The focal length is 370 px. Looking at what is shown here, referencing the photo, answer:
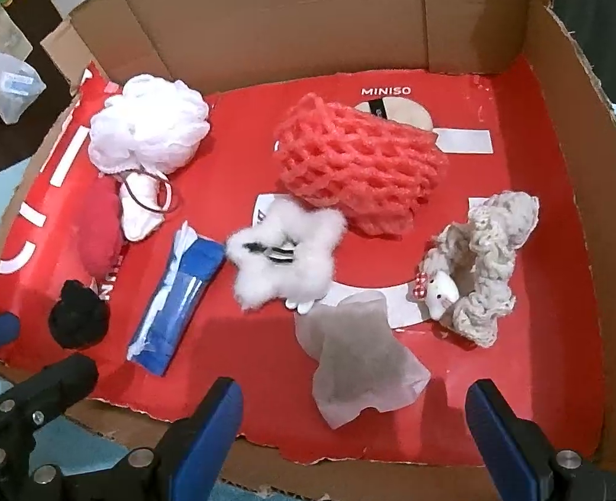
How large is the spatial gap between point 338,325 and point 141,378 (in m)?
0.115

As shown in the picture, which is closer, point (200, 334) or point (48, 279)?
point (200, 334)

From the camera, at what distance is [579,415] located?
4.07 inches

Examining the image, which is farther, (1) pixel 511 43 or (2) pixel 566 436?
(1) pixel 511 43

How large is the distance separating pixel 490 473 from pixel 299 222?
0.456ft

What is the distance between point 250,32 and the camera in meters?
0.238

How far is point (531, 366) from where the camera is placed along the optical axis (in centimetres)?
13.0

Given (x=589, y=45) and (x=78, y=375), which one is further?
(x=589, y=45)

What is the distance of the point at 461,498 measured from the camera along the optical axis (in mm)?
88

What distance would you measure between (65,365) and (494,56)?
303 mm

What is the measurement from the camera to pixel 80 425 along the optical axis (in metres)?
0.134

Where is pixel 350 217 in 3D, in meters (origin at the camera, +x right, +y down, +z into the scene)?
(0.020, -0.016, 0.171)

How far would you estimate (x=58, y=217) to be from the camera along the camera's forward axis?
240 millimetres

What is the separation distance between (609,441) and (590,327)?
0.155 feet

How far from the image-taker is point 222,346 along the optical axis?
0.175m

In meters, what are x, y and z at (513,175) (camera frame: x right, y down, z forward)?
(0.114, -0.045, 0.180)

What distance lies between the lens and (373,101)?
8.65 inches

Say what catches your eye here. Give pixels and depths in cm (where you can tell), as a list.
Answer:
- cream crochet scrunchie (484, 263): 12.3 cm
- crumpled translucent sheet (364, 365): 13.4 cm
- orange foam net (361, 162)
- white fluffy star clip (288, 260): 17.4 cm
